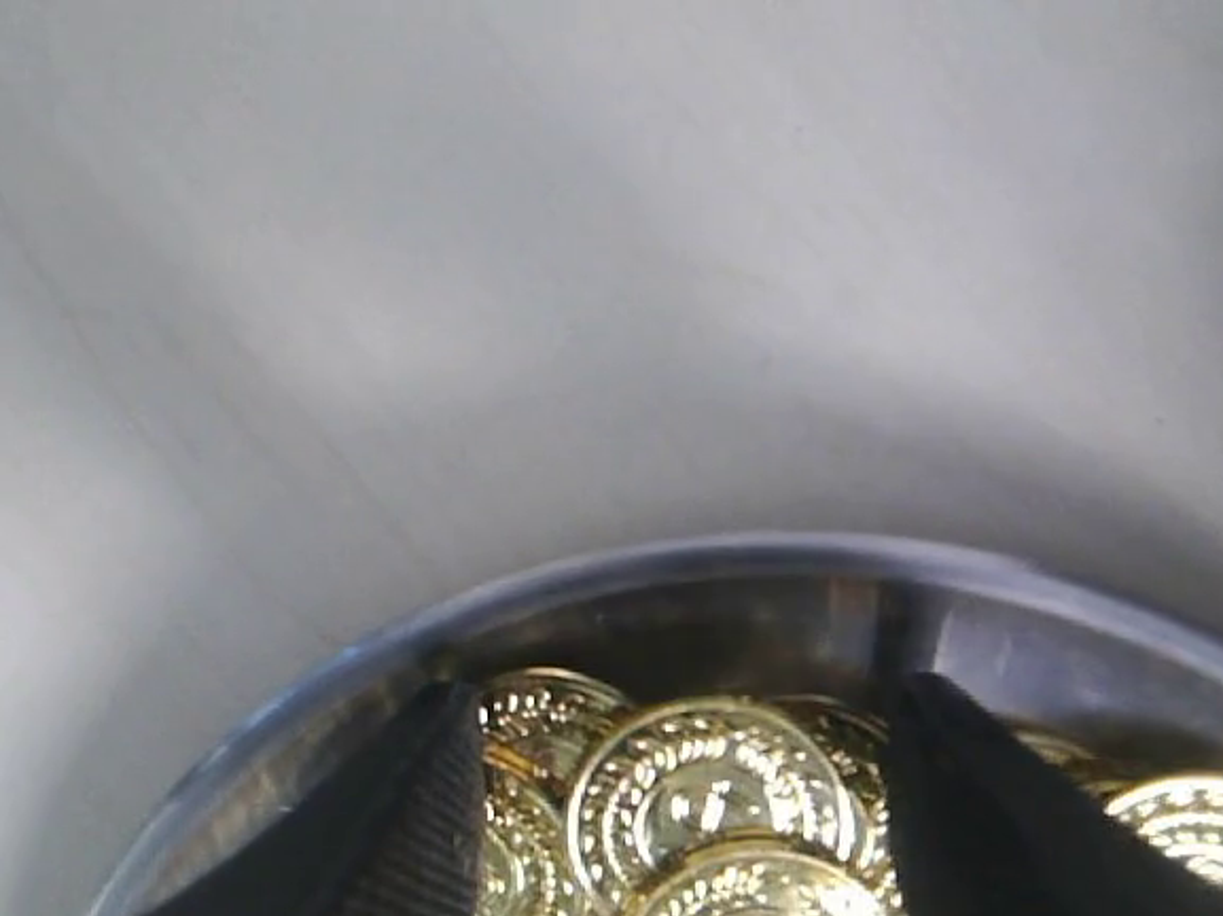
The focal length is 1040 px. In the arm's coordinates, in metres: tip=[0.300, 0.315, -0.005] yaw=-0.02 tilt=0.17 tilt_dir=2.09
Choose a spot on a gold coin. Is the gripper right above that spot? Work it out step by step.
Gold coin: at (700, 791)
Spot straight below the gripper: (688, 760)
Offset right in the picture ≈ 0.001 m
Offset up in the picture ≈ -0.003 m
Picture right, in the arm's axes = (cos(yaw), sin(yaw)) = (cos(-0.02), sin(-0.02)) = (1.000, -0.020)
Picture up, in the arm's axes = (-sin(yaw), cos(yaw)) = (0.020, 1.000)
Move = offset right × picture right + offset up × picture up = 0.001 × (1.000, -0.020) + (-0.003) × (0.020, 1.000) = (0.001, -0.003) m
Target = tip + move = (0.300, 0.315) + (0.001, -0.003) = (0.301, 0.312) m
Length of the move = √(0.001² + (-0.003)²) = 0.003 m
Lined up (within 0.02 m)? 0.003 < 0.02, so yes
